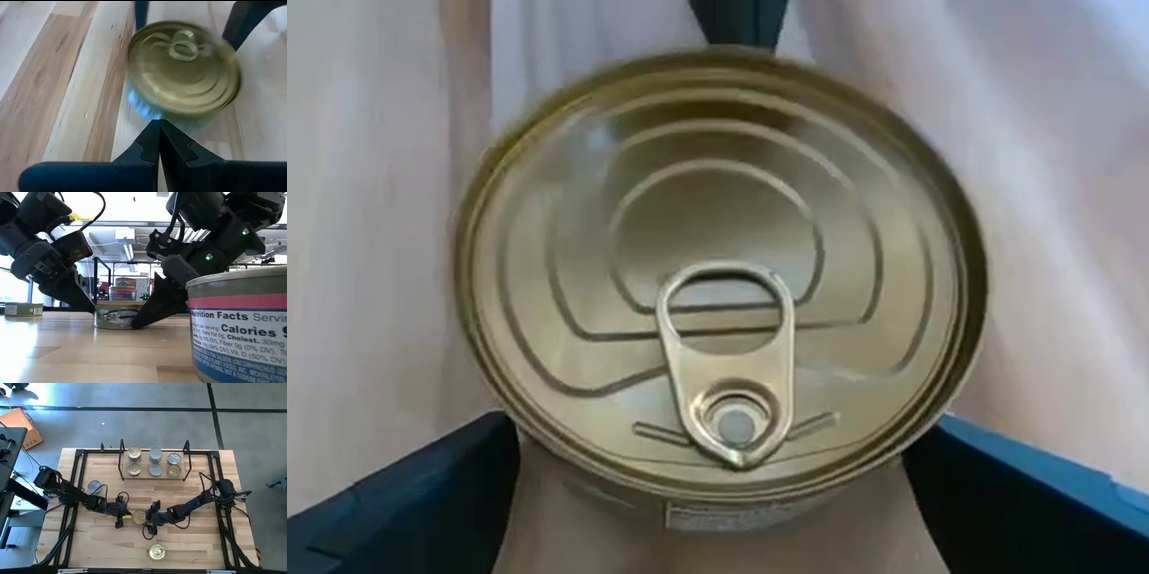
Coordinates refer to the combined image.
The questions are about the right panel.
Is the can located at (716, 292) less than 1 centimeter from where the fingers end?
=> No
